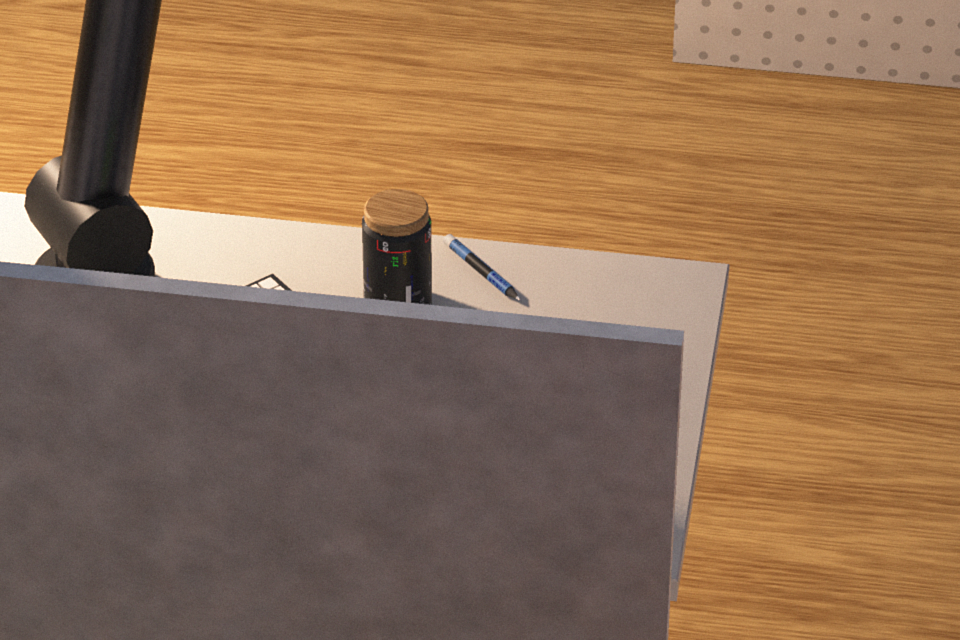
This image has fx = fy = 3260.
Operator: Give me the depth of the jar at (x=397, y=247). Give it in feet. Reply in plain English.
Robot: It's roughly 11.3 ft from the lens.
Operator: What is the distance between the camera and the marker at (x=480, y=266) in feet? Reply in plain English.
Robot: 11.7 ft or so.
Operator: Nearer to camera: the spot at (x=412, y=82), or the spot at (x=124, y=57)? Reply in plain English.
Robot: the spot at (x=124, y=57)
